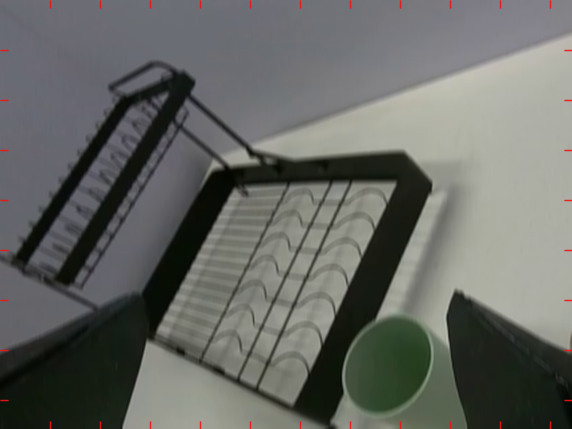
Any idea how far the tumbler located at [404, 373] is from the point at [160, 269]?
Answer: 47.6 centimeters
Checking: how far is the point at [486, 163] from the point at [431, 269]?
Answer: 13.1 centimeters
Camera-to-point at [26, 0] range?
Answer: 83.1 centimeters
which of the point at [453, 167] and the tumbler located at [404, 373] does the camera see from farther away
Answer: the point at [453, 167]
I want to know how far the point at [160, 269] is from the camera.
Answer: 80.2 centimeters
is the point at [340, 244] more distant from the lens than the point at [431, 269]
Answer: yep
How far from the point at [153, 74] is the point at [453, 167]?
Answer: 53.1 centimeters
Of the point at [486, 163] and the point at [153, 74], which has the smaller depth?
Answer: the point at [486, 163]
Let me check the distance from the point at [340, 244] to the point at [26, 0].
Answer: 62.0 centimeters
